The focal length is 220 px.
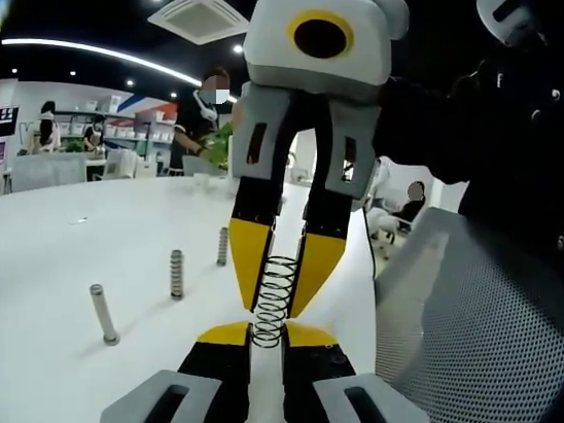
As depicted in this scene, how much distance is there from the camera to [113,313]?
0.153m

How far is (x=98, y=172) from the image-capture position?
2.265 m

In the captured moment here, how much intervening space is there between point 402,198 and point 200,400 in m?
4.176

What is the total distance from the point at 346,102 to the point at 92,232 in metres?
0.460

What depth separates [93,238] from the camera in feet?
0.929

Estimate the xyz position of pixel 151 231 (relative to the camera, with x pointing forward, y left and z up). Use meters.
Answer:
(0.381, 0.260, -0.037)

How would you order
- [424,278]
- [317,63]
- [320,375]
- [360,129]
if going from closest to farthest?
[320,375] → [317,63] → [360,129] → [424,278]

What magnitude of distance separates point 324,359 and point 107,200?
73.4cm

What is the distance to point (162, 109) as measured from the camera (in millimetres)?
3876

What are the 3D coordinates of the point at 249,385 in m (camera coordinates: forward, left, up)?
(0.126, 0.023, -0.132)

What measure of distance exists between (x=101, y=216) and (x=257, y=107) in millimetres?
501

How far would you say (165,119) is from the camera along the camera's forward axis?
3998 mm

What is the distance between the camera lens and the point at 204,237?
409 millimetres

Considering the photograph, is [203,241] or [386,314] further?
[203,241]

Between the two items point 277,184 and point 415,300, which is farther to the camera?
point 415,300

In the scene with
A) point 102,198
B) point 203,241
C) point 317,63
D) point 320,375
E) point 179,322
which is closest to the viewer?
point 320,375

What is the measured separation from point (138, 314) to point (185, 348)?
0.219ft

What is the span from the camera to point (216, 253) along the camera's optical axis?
35.0 cm

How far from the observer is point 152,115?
12.283 ft

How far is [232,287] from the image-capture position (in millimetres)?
263

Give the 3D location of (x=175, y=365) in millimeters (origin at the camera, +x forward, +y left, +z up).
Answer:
(126, 84, -122)

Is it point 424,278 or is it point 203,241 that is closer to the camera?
point 424,278

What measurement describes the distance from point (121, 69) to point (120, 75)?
0.136 metres
